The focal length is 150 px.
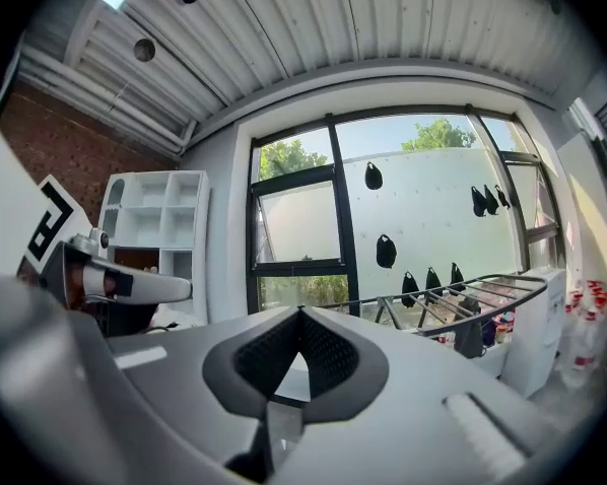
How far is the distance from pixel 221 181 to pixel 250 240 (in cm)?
62.7

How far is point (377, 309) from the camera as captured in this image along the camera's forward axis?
3.517ft

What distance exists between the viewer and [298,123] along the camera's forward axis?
1.38m

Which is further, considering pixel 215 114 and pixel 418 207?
pixel 215 114

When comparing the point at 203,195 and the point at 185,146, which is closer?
the point at 203,195

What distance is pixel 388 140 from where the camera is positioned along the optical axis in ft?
3.77

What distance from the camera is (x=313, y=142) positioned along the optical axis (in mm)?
1393

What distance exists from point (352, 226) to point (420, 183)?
0.70 meters

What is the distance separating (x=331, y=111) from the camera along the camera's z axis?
1225 millimetres

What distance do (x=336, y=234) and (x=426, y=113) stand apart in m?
1.61

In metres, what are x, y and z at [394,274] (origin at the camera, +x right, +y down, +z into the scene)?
(0.693, 0.252, 1.071)

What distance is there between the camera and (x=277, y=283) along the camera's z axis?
1423 millimetres

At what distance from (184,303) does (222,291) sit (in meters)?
0.33

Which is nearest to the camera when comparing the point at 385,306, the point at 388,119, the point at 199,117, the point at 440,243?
the point at 385,306

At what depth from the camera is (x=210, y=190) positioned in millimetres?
1309

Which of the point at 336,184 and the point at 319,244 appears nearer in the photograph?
the point at 336,184

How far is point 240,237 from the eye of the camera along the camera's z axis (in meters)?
1.32

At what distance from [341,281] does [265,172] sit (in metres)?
1.34

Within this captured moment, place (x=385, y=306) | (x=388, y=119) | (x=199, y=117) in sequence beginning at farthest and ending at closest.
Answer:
(x=199, y=117) > (x=388, y=119) > (x=385, y=306)

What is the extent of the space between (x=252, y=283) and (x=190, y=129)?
1.96 meters

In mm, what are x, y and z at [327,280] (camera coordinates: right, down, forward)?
(199, 319, 1262)

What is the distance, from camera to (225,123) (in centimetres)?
132.4

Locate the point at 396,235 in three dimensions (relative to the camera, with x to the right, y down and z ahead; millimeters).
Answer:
(722, -44, 1089)
